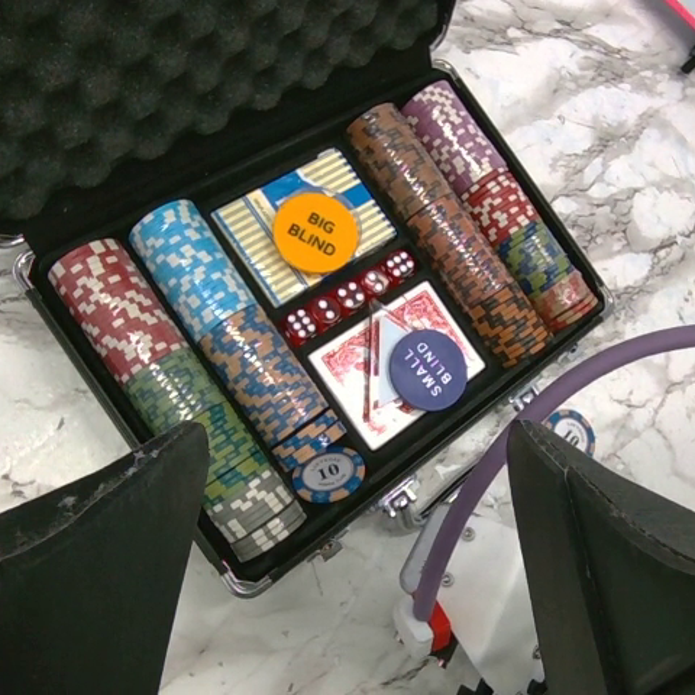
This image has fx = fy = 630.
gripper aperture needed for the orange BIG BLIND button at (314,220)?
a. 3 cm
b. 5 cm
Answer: b. 5 cm
